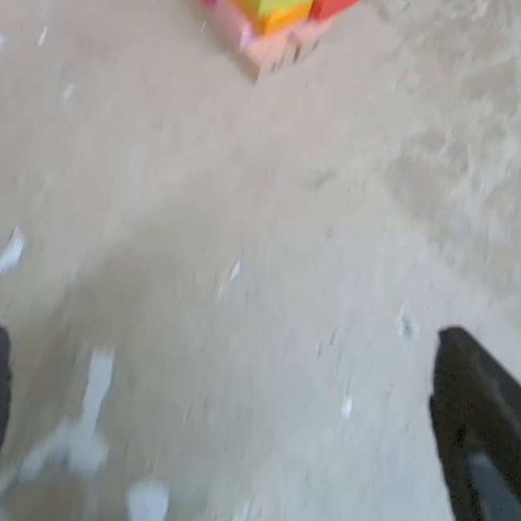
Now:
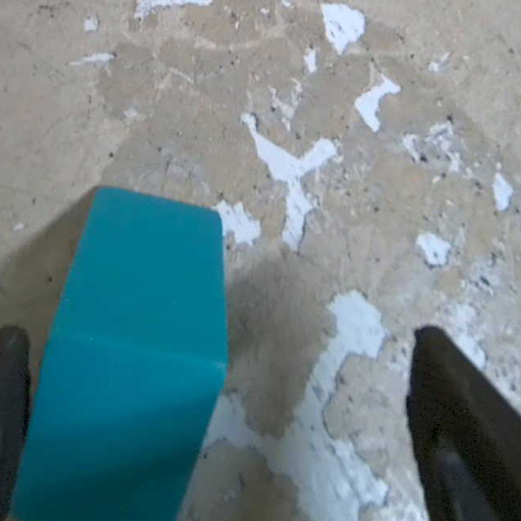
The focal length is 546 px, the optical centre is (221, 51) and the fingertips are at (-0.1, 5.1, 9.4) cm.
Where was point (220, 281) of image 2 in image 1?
out of view
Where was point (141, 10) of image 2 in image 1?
out of view
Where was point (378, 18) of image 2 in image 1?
[181, 490]
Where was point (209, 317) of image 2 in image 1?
out of view
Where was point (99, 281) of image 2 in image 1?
out of view
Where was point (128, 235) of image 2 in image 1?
out of view
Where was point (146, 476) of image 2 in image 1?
out of view
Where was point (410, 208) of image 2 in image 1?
out of view
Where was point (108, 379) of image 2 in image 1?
out of view
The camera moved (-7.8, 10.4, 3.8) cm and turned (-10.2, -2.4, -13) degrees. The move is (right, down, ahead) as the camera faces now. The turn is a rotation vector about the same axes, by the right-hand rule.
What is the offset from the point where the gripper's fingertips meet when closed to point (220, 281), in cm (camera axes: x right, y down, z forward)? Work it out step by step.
Match in image 1: out of view, so can't triangulate
Depth ≈ 9.9 cm
Right of the camera ≈ 0.0 cm
Down from the camera ≈ 3.9 cm
Offset = (right, down, depth) - fingertips = (0.0, 3.9, 9.9) - (-0.1, 5.1, 9.4) = (0.1, -1.2, 0.5) cm
Would closing now pinch that exact spot? maybe
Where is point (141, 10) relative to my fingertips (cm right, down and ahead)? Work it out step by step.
Match in image 1: out of view, so can't triangulate
Depth ≈ 14.8 cm
Right of the camera = (x - centre x) * depth / focal length = (141 - 221) * 14.8 / 546 = -2.2 cm
Down from the camera = (y - centre y) * depth / focal length = (10 - 51) * 14.8 / 546 = -1.1 cm
Offset = (right, down, depth) - fingertips = (-2.2, -1.1, 14.8) - (-0.1, 5.1, 9.4) = (-2.1, -6.2, 5.4) cm
Would closing now pinch that exact spot? no
